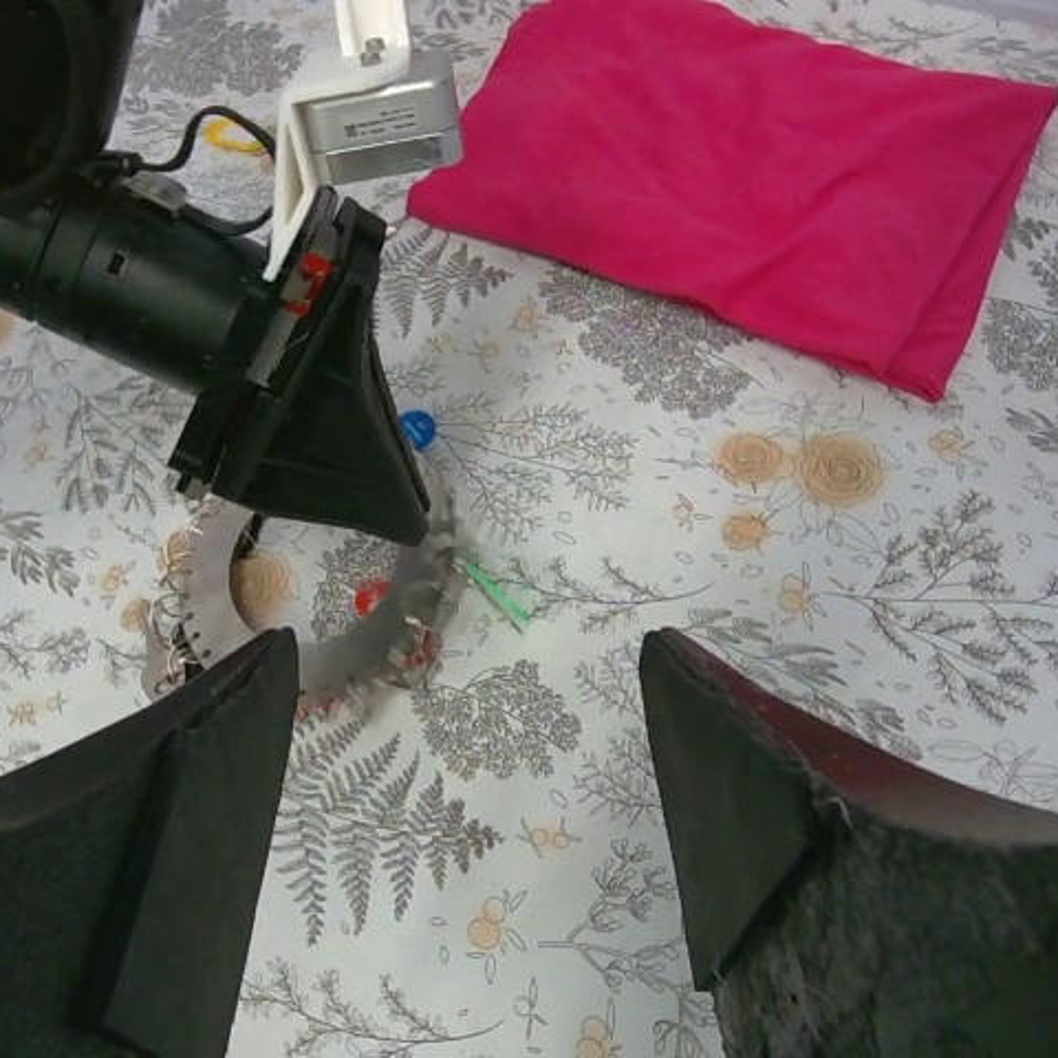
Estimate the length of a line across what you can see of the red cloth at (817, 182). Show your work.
True size ≈ 30.7 cm
Endpoints: (492, 68), (999, 246)
Apparent size = sqrt((999 - 492)^2 + (246 - 68)^2) = 537 px
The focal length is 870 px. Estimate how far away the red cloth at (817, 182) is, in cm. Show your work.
Depth = focal length * true size / apparent size = 870 * 30.7 / 537 = 49.7 cm
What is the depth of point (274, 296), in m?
0.252
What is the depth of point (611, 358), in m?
0.451
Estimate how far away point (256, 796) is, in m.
0.123
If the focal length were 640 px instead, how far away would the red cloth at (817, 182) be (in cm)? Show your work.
Depth = focal length * true size / apparent size = 640 * 30.7 / 537 = 36.6 cm
